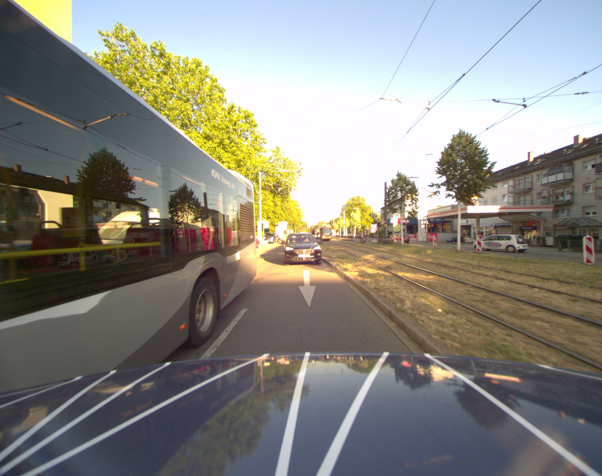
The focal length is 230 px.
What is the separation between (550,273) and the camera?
8.48 meters

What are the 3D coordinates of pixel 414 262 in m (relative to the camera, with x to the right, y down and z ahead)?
(6.40, 1.38, 12.81)

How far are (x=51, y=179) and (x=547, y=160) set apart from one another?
54.8 m

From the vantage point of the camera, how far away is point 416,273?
9401 millimetres

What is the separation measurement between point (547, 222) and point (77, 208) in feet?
165

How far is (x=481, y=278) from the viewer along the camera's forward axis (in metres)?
8.29

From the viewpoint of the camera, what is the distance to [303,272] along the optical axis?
10.2m

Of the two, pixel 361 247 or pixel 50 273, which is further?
pixel 361 247

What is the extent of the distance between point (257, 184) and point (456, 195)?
29.3 metres

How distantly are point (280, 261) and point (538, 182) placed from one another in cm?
4481

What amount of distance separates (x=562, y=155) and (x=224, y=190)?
170 ft

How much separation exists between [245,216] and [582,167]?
45521mm

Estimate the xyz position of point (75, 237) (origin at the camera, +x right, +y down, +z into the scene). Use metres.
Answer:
(-3.73, -0.01, 3.98)

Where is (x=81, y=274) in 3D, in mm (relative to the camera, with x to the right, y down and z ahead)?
(-1531, 256, 1680)

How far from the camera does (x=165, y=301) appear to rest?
2529mm

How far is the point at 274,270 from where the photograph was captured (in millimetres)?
11044

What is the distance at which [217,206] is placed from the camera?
412 cm

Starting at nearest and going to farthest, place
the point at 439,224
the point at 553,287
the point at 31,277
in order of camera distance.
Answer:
the point at 31,277 < the point at 553,287 < the point at 439,224

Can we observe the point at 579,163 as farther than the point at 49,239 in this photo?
Yes

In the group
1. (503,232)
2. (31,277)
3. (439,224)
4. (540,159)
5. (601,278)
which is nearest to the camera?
(31,277)

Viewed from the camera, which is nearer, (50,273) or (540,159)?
(50,273)

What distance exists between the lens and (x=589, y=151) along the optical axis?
92.5ft

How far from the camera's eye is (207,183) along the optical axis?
3.70 metres
